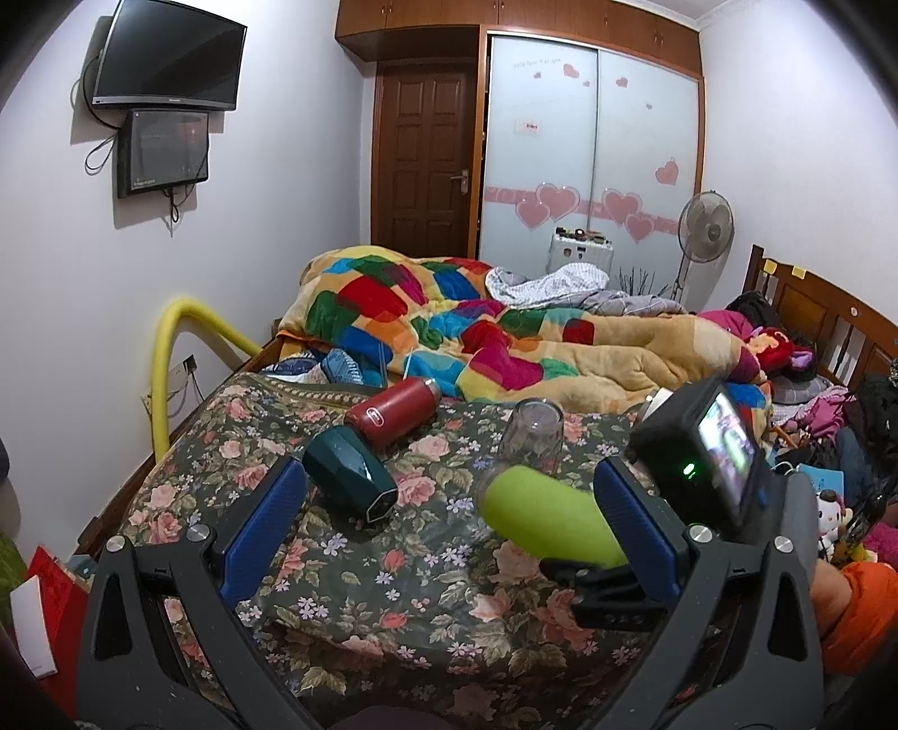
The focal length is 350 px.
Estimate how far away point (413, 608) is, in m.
0.236
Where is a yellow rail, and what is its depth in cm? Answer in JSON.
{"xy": [182, 308], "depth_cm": 98.0}
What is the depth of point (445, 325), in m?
0.913
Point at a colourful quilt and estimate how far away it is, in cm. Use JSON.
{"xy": [425, 315], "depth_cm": 92.7}
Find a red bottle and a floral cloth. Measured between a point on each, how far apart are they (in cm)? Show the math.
Red bottle: pixel (407, 404), depth ≈ 40.6 cm
Floral cloth: pixel (422, 609), depth ≈ 23.5 cm
Difference across the image ≈ 16.1 cm
Depth difference = 40.6 - 23.5 = 17.1 cm
Total distance = √(difference across the image² + depth difference²) = √(16.1² + 17.1²) = 23.5 cm
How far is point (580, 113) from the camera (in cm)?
163.0
